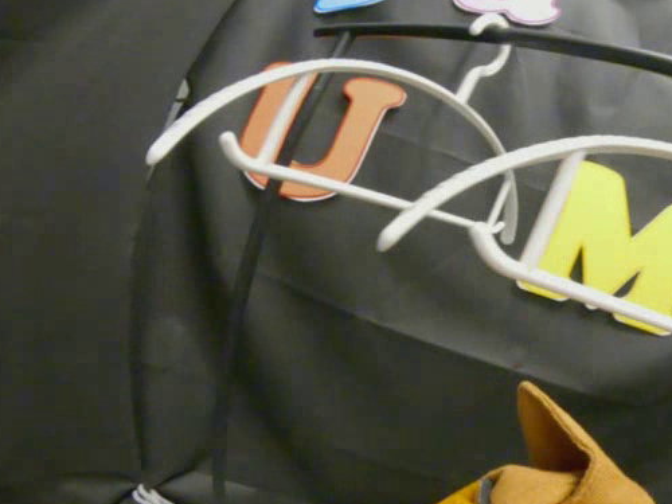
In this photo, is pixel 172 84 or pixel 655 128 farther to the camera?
pixel 172 84

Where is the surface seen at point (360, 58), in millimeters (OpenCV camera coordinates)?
(14, -432, 785)

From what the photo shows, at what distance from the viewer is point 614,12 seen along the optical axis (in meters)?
0.625

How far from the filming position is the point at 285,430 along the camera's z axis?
833 mm

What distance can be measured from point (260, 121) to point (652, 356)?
90.6cm

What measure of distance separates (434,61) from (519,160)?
71.1 cm

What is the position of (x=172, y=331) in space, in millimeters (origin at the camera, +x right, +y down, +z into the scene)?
(-376, 178, 900)

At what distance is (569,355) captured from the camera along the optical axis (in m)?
0.642

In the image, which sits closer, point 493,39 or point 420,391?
point 493,39

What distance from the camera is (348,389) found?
2.511ft

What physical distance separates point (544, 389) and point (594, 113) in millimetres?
587

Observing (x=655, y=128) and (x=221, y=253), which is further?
(x=221, y=253)

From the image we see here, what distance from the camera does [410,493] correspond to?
77.8 cm

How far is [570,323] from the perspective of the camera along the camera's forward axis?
64.0cm

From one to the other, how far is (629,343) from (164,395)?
99.8cm

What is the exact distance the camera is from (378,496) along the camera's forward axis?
80.6 cm

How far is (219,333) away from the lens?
2.866 feet

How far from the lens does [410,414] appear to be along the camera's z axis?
2.426ft

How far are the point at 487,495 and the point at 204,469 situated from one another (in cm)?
105.5

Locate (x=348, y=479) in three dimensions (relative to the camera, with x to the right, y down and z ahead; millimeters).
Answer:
(-13, 541, 816)

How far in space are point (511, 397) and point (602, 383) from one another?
0.573 feet
